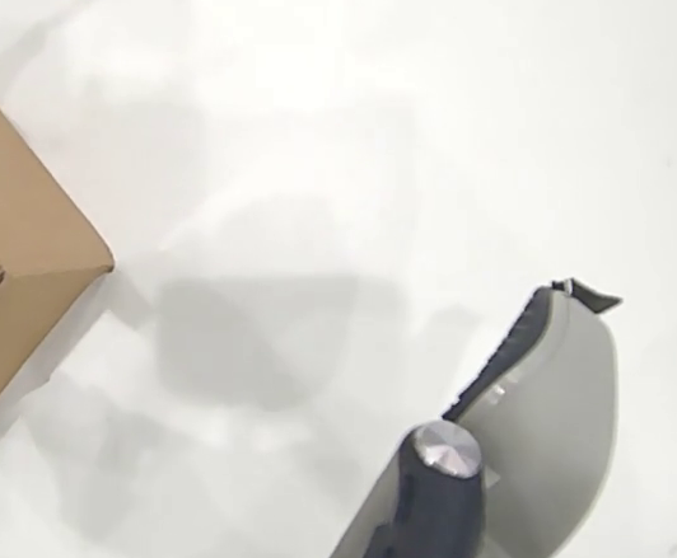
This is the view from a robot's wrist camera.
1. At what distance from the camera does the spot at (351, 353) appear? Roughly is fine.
Approx. 19 cm.
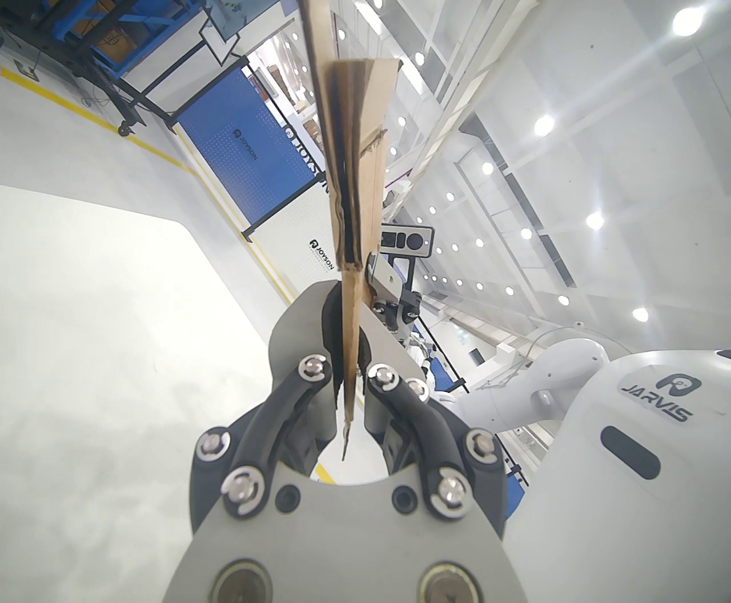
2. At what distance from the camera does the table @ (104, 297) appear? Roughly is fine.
Approx. 36 cm.
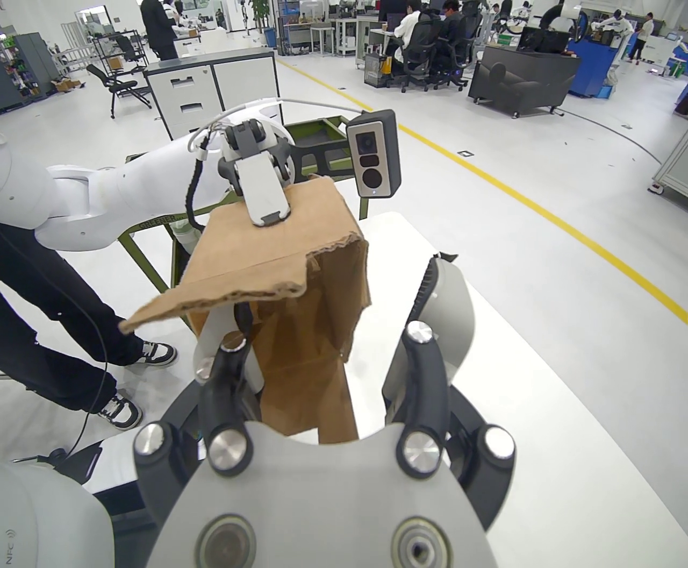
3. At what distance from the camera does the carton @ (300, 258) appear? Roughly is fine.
Approx. 10 cm.
